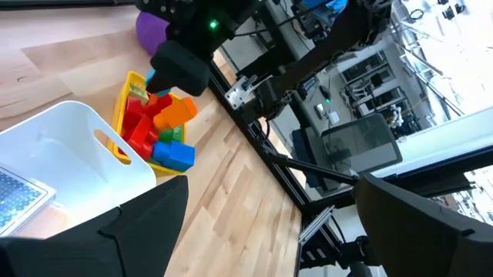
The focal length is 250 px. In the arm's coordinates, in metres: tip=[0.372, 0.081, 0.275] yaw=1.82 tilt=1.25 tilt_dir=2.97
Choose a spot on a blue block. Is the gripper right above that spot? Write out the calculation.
Blue block: pixel (173, 154)
Spot straight below the gripper: (42, 275)
Error right in the picture: about 0.069 m
Error up in the picture: about 0.157 m
Picture right, in the arm's axes = (cos(yaw), sin(yaw)) = (cos(1.82), sin(1.82)) = (-0.247, 0.969)
Picture up, in the arm's axes = (-sin(yaw), cos(yaw)) = (-0.969, -0.247)
Move = error right * picture right + error up * picture up = 0.069 * (-0.247, 0.969) + 0.157 * (-0.969, -0.247) = (-0.169, 0.028) m
Goal = tip + move = (0.372, 0.081) + (-0.169, 0.028) = (0.203, 0.109) m
Distance to move = sqrt((-0.169)^2 + 0.028^2) = 0.171 m
Lined up (within 0.02 m)? 0.171 >= 0.02, so no
